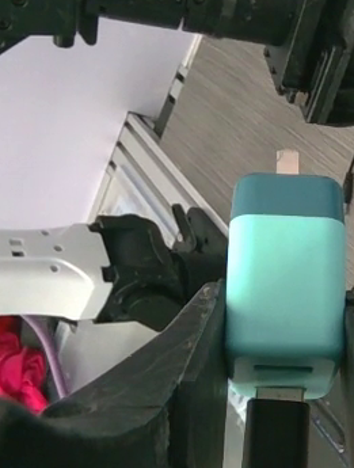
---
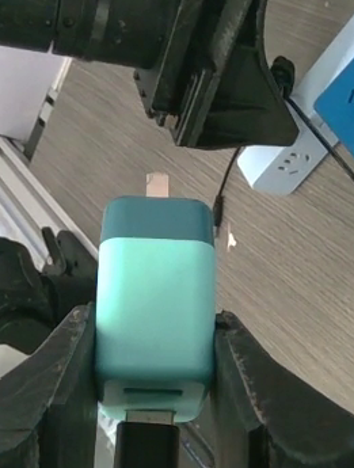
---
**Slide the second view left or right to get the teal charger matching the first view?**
right

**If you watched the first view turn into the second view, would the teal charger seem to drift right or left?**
left

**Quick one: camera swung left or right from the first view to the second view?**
right

